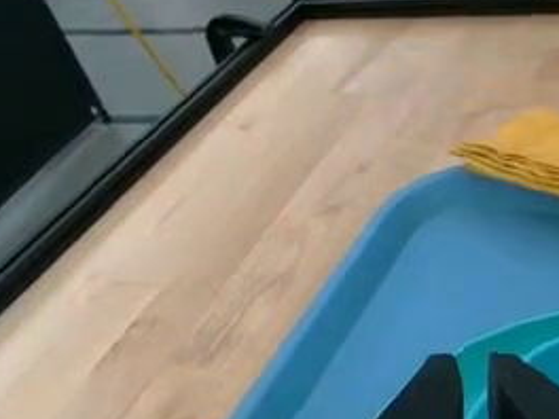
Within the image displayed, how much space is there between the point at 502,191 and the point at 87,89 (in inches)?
104.21

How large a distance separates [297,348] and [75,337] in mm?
179

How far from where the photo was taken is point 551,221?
418mm

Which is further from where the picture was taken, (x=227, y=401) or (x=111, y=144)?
(x=111, y=144)

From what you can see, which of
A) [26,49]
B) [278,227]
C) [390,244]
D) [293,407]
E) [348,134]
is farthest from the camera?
[26,49]

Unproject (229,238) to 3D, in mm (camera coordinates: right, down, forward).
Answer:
(-34, 21, 514)

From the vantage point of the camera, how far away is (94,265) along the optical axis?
21.20 inches

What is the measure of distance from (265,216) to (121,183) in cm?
15.2

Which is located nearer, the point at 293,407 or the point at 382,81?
the point at 293,407

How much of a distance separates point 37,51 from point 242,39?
6.902 ft

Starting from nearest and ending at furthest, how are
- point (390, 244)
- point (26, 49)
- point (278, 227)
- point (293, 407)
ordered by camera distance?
point (293, 407) < point (390, 244) < point (278, 227) < point (26, 49)

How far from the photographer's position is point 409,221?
17.84 inches

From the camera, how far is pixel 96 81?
10.717ft

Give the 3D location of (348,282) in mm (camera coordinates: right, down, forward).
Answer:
(42, 44, 406)

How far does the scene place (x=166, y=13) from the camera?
3631mm

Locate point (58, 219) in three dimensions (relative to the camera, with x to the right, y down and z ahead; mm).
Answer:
(-170, 9, 576)

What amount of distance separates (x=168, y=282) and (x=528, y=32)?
41.0 centimetres

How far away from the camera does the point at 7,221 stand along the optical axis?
249.4 cm

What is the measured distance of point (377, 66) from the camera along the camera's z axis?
0.669m

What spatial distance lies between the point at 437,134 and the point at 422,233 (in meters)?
0.125

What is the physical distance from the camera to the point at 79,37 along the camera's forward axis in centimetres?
369.6

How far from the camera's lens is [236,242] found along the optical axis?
510mm

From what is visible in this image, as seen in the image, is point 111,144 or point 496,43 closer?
point 496,43
